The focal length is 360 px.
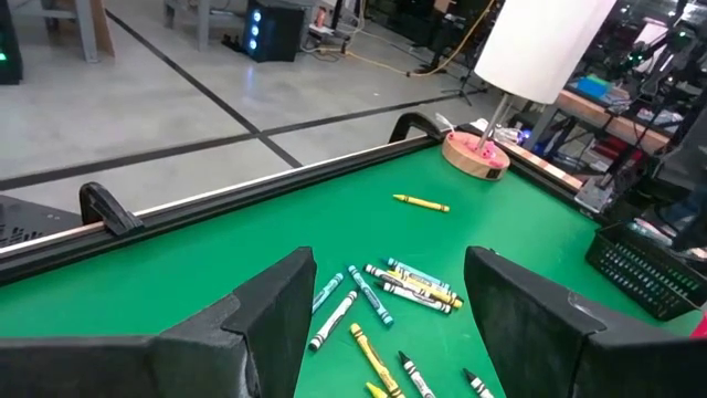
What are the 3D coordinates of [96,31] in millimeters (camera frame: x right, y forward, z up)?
(-1106, 1503, 721)

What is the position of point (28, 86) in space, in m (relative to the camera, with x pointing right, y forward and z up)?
(-1.177, 1.269, 0.410)

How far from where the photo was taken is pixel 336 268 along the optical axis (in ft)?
1.20

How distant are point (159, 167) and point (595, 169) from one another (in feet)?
7.77

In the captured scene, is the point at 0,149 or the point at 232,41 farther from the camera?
the point at 232,41

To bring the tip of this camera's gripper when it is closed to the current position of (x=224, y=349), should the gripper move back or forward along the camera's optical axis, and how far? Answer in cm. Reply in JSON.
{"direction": "back", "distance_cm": 5.8}

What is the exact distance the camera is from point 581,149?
235.1 cm

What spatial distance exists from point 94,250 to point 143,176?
953 mm

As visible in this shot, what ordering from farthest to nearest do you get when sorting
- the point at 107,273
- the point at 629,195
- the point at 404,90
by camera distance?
the point at 404,90 → the point at 629,195 → the point at 107,273

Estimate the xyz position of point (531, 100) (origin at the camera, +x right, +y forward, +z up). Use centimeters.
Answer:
(26.8, 54.4, 15.5)

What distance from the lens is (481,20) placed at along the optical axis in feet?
7.66

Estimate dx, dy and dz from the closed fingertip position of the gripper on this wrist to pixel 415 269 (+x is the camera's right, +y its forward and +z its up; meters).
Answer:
(0.056, 0.294, -0.057)

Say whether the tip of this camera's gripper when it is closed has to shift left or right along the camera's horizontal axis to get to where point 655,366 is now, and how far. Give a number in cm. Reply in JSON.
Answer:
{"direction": "right", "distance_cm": 2.8}

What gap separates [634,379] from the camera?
49mm

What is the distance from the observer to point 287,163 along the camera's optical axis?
140.3 cm

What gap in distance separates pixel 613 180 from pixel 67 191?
1.34 meters

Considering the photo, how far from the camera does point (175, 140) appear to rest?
1296 millimetres

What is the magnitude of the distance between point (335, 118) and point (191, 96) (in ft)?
2.22

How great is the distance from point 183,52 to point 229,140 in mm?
826

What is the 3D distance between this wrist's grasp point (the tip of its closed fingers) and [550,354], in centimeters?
5.1

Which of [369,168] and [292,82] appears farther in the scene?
[292,82]

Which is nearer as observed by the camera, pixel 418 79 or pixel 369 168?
pixel 369 168

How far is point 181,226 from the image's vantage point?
0.34 meters

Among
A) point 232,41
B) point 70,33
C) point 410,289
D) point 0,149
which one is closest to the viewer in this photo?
point 410,289

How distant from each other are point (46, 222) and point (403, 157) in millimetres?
556

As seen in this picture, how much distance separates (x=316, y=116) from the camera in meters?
1.77

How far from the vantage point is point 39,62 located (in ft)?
4.64
